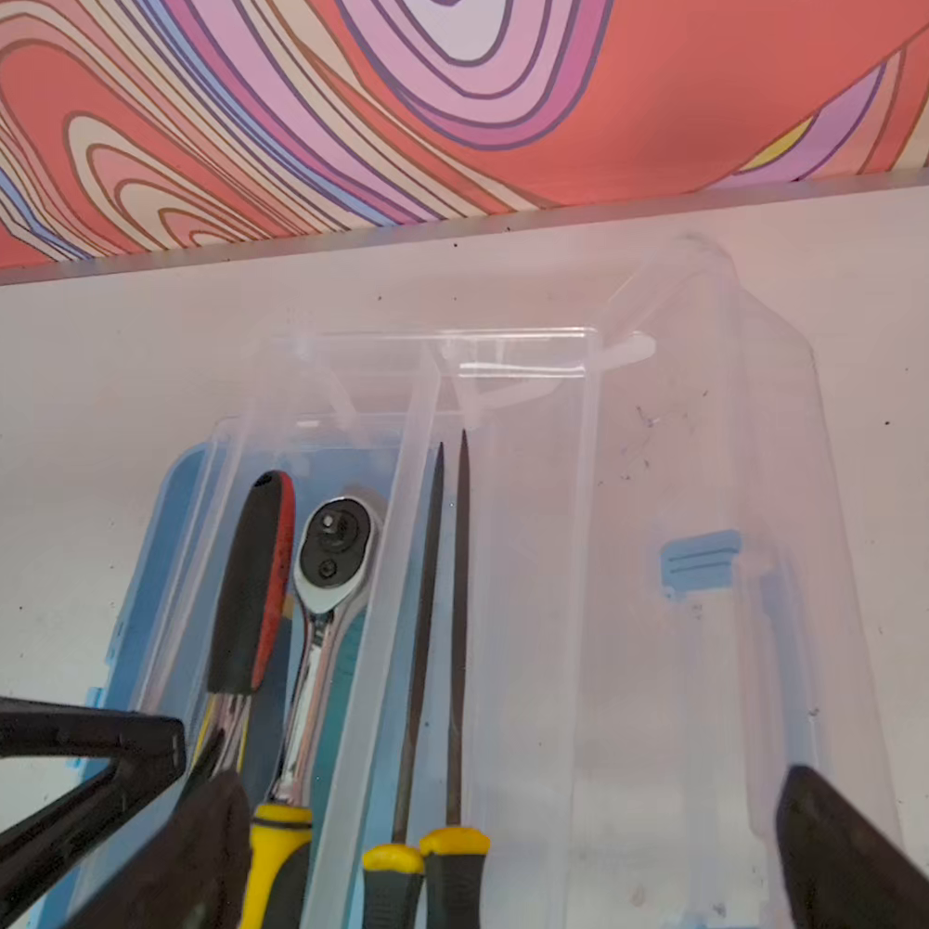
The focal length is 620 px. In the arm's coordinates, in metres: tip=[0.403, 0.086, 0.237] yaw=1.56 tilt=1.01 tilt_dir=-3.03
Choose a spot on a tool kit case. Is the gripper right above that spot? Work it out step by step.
Tool kit case: at (671, 671)
Going straight down, the gripper lands at: (590, 827)
Error right in the picture ≈ 0.044 m
Error up in the picture ≈ 0.062 m
Picture right, in the arm's axes = (cos(yaw), sin(yaw)) = (cos(1.56), sin(1.56)) = (0.011, 1.000)
Picture up, in the arm's axes = (-sin(yaw), cos(yaw)) = (-1.000, 0.011)
Move = error right × picture right + error up × picture up = 0.044 × (0.011, 1.000) + 0.062 × (-1.000, 0.011) = (-0.062, 0.045) m
Goal = tip + move = (0.403, 0.086) + (-0.062, 0.045) = (0.341, 0.131) m
Distance to move = √((-0.062)² + 0.045²) = 0.077 m
Lined up (within 0.02 m)? 0.077 ≥ 0.02, so no
